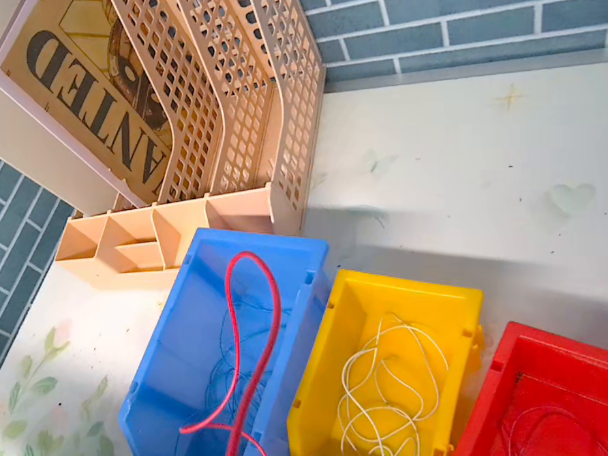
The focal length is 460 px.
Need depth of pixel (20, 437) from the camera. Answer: about 22.2 inches
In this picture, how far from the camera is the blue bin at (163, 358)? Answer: about 17.4 inches
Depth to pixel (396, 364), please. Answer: about 18.1 inches
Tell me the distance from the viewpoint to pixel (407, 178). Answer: about 22.6 inches
